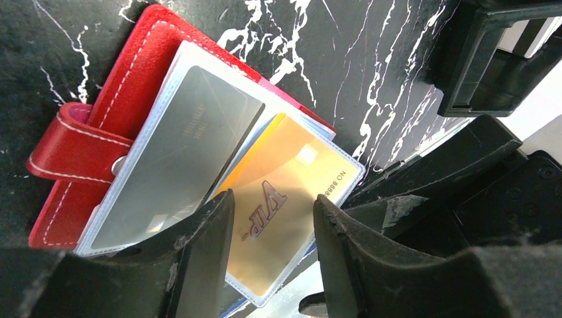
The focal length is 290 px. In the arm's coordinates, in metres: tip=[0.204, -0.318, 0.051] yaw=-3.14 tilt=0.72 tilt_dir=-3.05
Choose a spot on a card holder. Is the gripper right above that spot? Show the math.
Card holder: pixel (92, 130)
Where the gripper would land: (270, 194)
Error right in the picture: about -0.055 m
Error up in the picture: about 0.062 m
Picture right, in the arm's axes = (cos(yaw), sin(yaw)) = (cos(-3.14), sin(-3.14)) = (-1.000, -0.002)
Picture up, in the arm's axes = (-sin(yaw), cos(yaw)) = (0.002, -1.000)
Move = error right * picture right + error up * picture up = -0.055 * (-1.000, -0.002) + 0.062 * (0.002, -1.000) = (0.055, -0.062) m
New position = tip + move = (0.204, -0.318) + (0.055, -0.062) = (0.259, -0.380) m
Distance to move = sqrt(0.055^2 + (-0.062)^2) = 0.083 m
Lined up (within 0.02 m)? 0.083 >= 0.02, so no
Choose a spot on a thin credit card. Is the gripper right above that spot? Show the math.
Thin credit card: pixel (293, 167)
Where the gripper would land: (270, 194)
Error right in the picture: about 0.017 m
Error up in the picture: about 0.009 m
Picture right, in the arm's axes = (cos(yaw), sin(yaw)) = (cos(-3.14), sin(-3.14)) = (-1.000, -0.002)
Picture up, in the arm's axes = (-sin(yaw), cos(yaw)) = (0.002, -1.000)
Move = error right * picture right + error up * picture up = 0.017 * (-1.000, -0.002) + 0.009 * (0.002, -1.000) = (-0.017, -0.009) m
New position = tip + move = (0.204, -0.318) + (-0.017, -0.009) = (0.187, -0.327) m
Distance to move = sqrt((-0.017)^2 + (-0.009)^2) = 0.019 m
Lined up (within 0.02 m)? 0.019 < 0.02, so yes
